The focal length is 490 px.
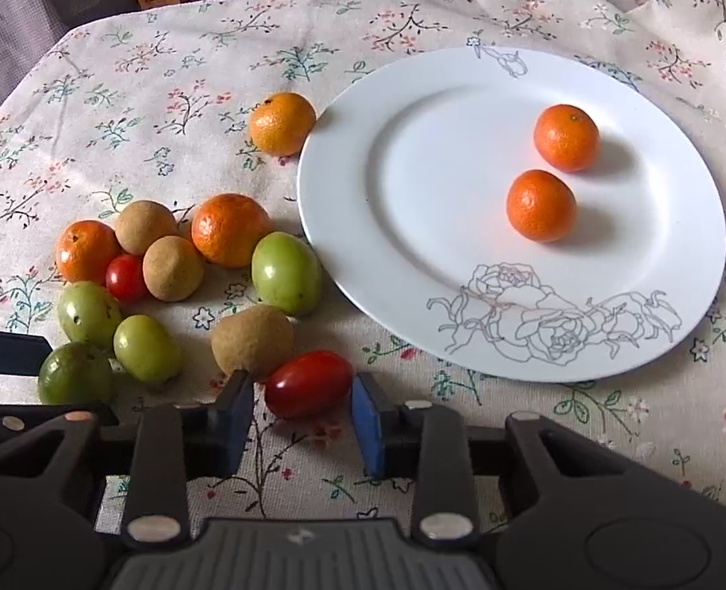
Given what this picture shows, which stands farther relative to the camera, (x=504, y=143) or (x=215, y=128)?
(x=215, y=128)

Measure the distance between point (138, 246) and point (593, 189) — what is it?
0.209 meters

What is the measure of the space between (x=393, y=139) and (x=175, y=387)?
154 mm

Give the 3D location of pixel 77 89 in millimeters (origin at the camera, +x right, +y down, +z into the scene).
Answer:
(-220, -161, 317)

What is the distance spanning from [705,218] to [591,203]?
59 millimetres

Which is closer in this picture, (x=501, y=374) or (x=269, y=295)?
(x=501, y=374)

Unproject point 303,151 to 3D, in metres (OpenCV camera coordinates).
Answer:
(-0.027, -0.067, 0.223)

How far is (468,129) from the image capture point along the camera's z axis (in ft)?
0.781

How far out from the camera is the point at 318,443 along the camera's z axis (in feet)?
0.536

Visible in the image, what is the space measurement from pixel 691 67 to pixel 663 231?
0.586 feet

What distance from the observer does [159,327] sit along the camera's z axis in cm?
17.5

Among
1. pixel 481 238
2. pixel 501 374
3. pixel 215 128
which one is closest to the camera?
pixel 501 374

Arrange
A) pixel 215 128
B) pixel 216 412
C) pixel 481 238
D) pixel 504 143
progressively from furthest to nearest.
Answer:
pixel 215 128
pixel 504 143
pixel 481 238
pixel 216 412

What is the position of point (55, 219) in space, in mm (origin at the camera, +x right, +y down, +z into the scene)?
(-171, -41, 237)

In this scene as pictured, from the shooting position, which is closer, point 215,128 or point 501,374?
point 501,374

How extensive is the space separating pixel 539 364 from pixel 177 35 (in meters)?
0.354

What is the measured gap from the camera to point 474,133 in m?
0.237

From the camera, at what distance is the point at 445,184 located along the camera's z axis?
0.220m

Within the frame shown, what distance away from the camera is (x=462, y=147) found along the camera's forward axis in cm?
23.2

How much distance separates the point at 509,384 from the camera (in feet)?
0.564

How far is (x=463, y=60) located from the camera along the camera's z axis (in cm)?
25.9

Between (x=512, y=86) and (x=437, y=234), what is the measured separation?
0.375 feet

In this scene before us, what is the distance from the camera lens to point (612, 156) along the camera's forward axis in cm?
22.2
